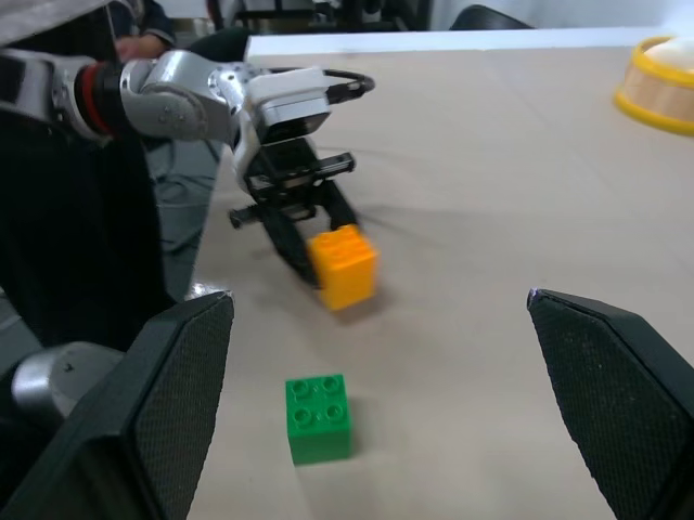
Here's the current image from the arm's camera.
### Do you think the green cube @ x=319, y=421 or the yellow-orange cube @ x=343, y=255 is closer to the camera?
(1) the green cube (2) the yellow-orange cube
(1) the green cube

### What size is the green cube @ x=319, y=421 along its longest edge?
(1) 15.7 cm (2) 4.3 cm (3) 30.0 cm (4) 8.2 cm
(2) 4.3 cm

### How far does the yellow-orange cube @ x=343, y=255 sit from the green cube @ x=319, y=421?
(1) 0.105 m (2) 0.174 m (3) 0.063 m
(1) 0.105 m

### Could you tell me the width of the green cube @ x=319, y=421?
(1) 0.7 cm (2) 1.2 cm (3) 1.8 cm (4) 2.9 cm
(4) 2.9 cm

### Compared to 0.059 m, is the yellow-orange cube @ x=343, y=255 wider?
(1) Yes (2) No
(2) No

